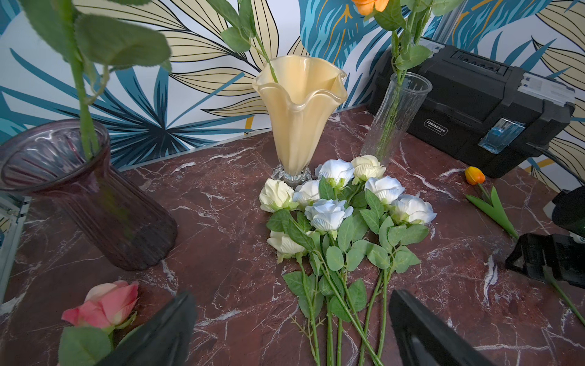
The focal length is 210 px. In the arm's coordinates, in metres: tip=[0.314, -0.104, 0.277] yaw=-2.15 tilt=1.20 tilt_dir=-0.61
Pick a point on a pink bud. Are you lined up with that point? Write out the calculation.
Pink bud: at (104, 304)
Spot straight below the gripper: (275, 351)
Offset right in the picture ≈ -0.229 m
Offset up in the picture ≈ 0.041 m
Picture right, in the arm's axes = (cos(yaw), sin(yaw)) = (cos(-2.15), sin(-2.15)) = (-0.547, -0.837)
Picture up, in the arm's axes = (-sin(yaw), cos(yaw)) = (0.837, -0.547)
Move = offset right × picture right + offset up × picture up = -0.229 × (-0.547, -0.837) + 0.041 × (0.837, -0.547) = (0.160, 0.169) m
Target = tip + move = (0.314, -0.104) + (0.160, 0.169) = (0.474, 0.065) m
Length of the move = √(0.160² + 0.169²) = 0.233 m
Lined up (within 0.02 m)? 0.233 ≥ 0.02, so no
